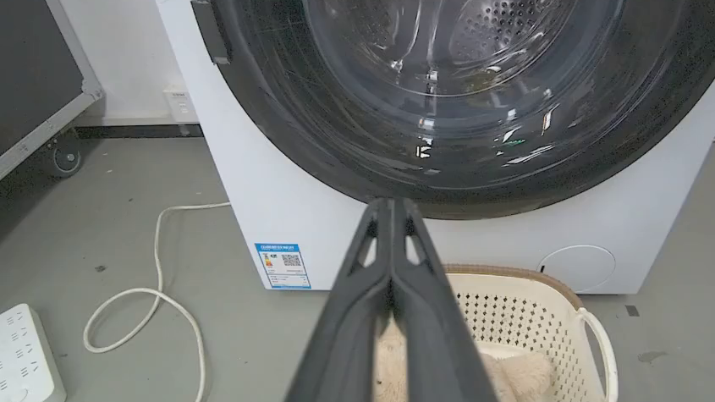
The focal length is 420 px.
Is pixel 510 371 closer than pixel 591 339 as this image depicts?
Yes

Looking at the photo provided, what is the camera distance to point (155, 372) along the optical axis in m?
0.680

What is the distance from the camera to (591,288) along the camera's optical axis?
0.618 meters

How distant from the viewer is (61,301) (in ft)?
2.721

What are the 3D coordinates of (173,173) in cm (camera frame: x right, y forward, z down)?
(-47.0, 110.9, -7.0)

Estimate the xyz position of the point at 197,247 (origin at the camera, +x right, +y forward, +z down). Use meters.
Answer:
(-0.323, 0.882, 0.095)

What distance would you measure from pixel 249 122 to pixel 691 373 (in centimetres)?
69.9

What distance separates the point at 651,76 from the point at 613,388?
1.009 feet

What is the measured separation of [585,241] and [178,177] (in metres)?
0.952

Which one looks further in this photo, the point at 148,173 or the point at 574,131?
the point at 148,173

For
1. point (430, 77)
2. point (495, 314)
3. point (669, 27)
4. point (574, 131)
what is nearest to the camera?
point (669, 27)

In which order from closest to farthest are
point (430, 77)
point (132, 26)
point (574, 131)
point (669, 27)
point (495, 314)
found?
1. point (669, 27)
2. point (574, 131)
3. point (430, 77)
4. point (495, 314)
5. point (132, 26)

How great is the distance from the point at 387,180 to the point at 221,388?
0.414m

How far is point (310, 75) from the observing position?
44.9 centimetres

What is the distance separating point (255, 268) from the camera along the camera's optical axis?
811mm

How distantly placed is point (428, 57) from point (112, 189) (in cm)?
95.2

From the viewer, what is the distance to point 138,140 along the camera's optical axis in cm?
128.2

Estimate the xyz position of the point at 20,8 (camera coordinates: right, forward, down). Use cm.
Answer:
(-74.6, 94.8, -42.9)

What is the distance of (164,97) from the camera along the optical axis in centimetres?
118.5

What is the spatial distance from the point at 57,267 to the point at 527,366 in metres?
0.923

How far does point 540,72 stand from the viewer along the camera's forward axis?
0.441 m

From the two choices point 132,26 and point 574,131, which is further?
point 132,26

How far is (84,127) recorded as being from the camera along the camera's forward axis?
1.281 metres
